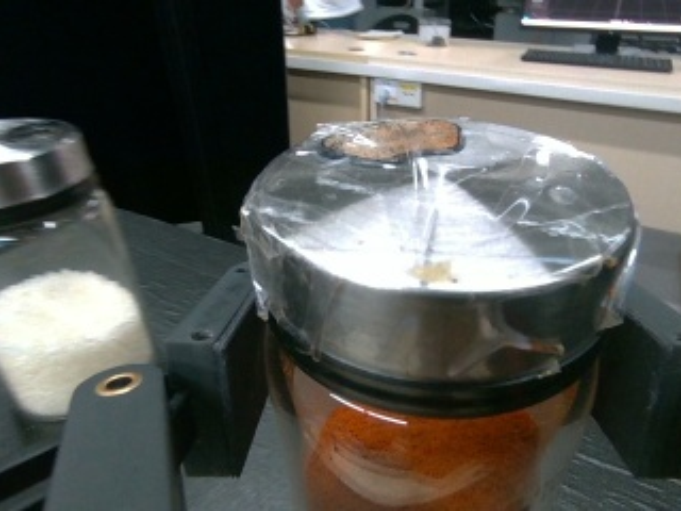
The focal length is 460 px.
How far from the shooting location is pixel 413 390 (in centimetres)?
6.4

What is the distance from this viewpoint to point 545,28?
1676 mm

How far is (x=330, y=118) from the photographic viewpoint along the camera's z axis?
1762 millimetres

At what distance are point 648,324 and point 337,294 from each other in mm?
52

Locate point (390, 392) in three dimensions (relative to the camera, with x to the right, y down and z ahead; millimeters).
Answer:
(7, 19, 65)

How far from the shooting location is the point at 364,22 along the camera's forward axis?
2.067 m

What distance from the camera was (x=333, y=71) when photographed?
65.43 inches

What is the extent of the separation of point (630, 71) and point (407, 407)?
5.519ft

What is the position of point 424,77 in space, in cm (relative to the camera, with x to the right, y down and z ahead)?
(27.6, -58.1, 149.2)

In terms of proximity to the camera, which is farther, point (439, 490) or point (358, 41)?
point (358, 41)

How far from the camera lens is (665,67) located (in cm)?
132.5

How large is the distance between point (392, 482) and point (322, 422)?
0.014 metres

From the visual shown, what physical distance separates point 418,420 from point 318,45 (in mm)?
1932

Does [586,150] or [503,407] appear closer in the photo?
[503,407]

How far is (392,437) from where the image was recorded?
0.068m

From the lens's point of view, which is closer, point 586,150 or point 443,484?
point 443,484

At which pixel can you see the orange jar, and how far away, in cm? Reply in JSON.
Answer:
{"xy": [439, 424], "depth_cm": 6.6}

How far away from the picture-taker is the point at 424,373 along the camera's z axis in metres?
0.062
